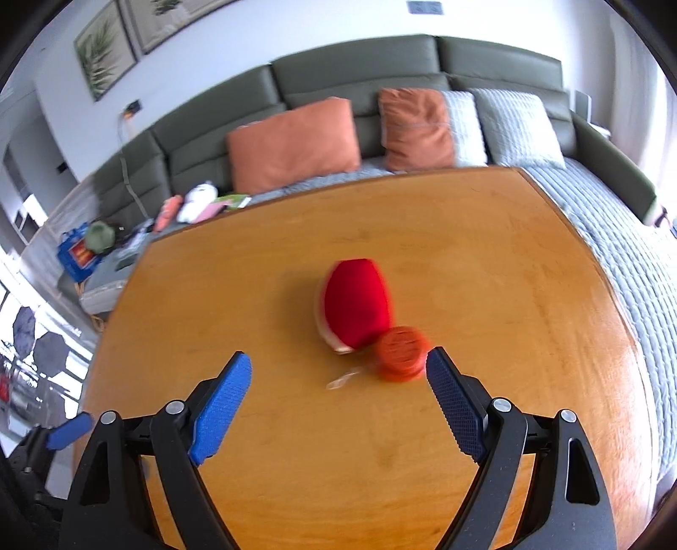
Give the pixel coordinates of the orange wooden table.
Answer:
(296, 444)

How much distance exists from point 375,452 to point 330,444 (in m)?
0.035

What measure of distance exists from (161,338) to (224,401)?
275 millimetres

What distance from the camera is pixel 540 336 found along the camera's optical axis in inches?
7.02

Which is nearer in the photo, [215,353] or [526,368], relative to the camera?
[526,368]

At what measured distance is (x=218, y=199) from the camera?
106.2 centimetres

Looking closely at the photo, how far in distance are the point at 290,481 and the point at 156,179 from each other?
5.316 ft

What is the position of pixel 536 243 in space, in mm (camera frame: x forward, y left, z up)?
(239, -236, 50)

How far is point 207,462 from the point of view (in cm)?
17.4

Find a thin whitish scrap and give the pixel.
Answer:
[344,377]

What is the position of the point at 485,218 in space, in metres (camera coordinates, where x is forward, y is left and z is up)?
(0.282, -0.187, 0.085)

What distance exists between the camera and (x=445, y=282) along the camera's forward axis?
24.0 cm

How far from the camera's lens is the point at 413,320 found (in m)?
0.224

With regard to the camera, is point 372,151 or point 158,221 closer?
point 372,151

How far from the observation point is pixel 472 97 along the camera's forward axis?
75.7 cm

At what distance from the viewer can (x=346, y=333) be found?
20.2 cm

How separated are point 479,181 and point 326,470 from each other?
1.350 feet

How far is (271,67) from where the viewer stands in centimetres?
87.1

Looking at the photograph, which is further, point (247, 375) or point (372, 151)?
point (372, 151)
